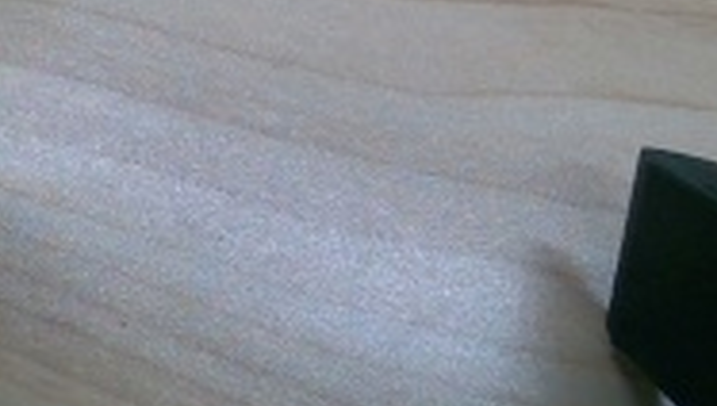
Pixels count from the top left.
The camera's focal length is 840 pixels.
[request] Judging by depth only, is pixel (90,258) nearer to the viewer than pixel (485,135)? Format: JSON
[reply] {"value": true}
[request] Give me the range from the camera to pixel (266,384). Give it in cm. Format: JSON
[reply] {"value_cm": 13.3}
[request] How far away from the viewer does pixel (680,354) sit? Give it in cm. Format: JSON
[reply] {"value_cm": 10.2}
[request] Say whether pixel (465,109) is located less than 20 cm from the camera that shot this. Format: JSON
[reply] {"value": true}
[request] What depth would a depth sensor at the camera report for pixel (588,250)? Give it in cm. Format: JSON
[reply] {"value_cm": 15.4}
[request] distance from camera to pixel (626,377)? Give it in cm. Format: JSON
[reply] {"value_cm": 14.4}
